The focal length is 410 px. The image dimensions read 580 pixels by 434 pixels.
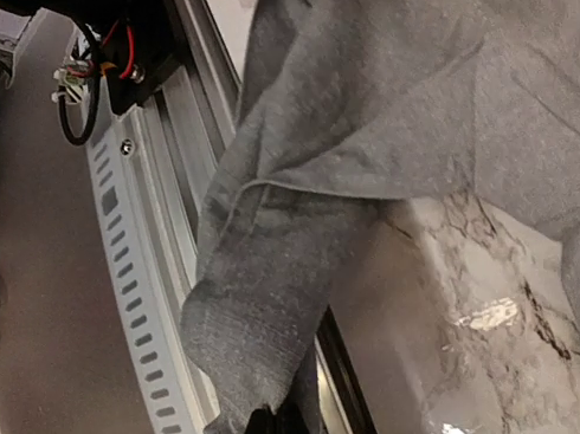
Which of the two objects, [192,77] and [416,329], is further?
[192,77]

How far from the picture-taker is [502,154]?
10.5cm

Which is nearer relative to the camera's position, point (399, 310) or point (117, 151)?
point (399, 310)

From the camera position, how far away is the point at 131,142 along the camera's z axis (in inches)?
9.30

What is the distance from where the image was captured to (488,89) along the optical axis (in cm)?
10.5

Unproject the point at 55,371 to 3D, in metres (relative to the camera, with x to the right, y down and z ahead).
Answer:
(-0.194, 0.130, 0.284)

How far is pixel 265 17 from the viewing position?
0.536 feet

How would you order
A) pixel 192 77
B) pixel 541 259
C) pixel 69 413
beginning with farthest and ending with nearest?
pixel 69 413
pixel 192 77
pixel 541 259

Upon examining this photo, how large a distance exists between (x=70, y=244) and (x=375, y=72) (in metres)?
0.25

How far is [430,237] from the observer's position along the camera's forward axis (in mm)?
138

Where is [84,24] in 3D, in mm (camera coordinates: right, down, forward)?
(-145, -139, 244)

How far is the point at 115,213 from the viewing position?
9.57 inches

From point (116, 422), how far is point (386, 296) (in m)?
0.20

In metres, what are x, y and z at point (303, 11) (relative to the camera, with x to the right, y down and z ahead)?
(0.007, -0.085, 0.155)

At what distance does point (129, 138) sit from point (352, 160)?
163 millimetres

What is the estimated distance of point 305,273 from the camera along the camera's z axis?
12.9cm

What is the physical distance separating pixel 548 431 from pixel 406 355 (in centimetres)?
6.0

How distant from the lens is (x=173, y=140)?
217mm

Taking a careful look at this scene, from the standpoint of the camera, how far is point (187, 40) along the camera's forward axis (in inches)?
8.62

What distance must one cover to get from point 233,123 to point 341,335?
0.358 ft

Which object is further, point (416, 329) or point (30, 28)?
point (30, 28)

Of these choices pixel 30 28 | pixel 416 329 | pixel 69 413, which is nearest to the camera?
pixel 416 329
